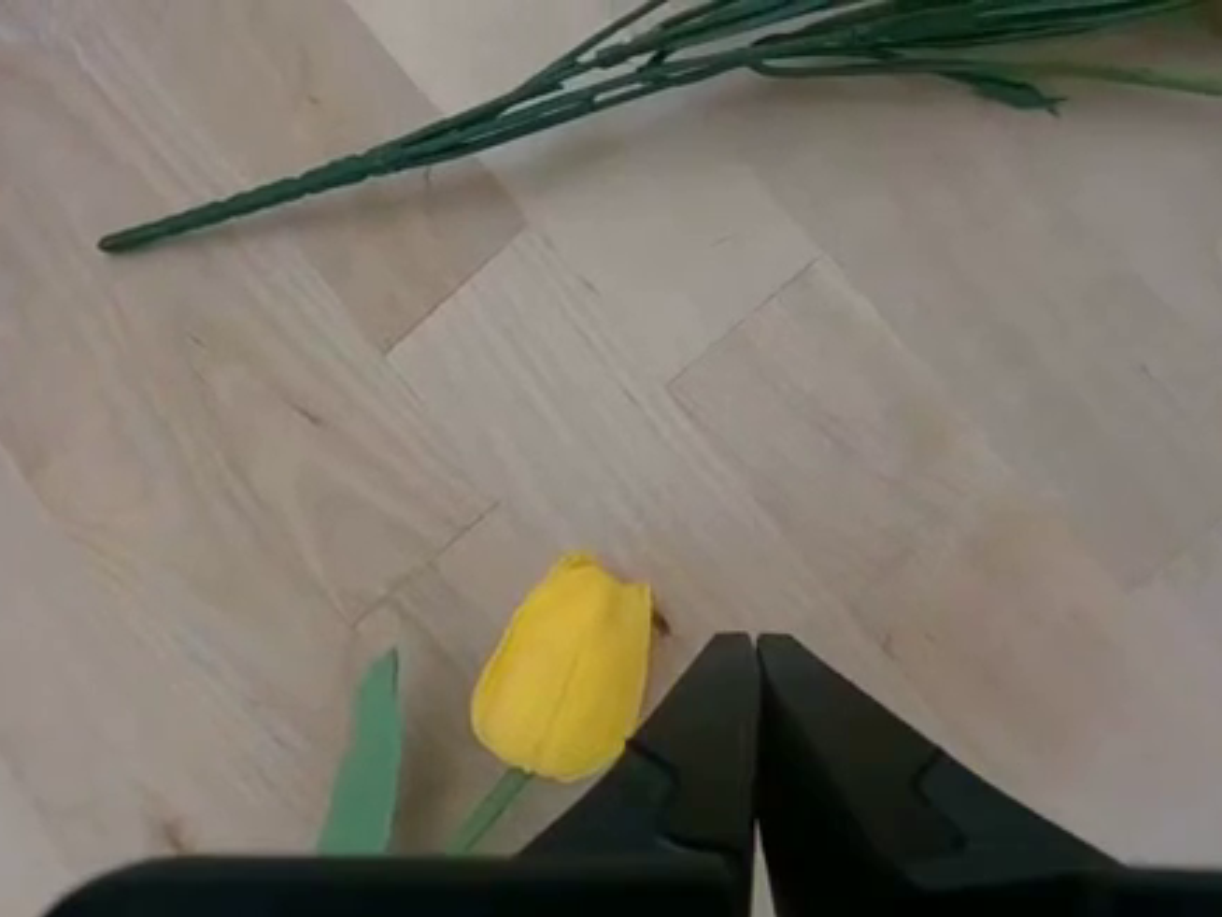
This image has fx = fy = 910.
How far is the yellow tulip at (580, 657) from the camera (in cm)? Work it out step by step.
Physical size ≈ 4.3 cm
Edge pixels: (522, 769), (622, 578)
Size in pixels = sqrt((622 - 522)^2 + (769 - 578)^2) = 216 px
Depth = focal length * physical size / size in pixels = 910 * 4.3 / 216 = 18.1 cm
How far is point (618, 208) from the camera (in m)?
0.211
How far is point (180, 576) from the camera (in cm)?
22.1
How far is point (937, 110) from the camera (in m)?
0.202
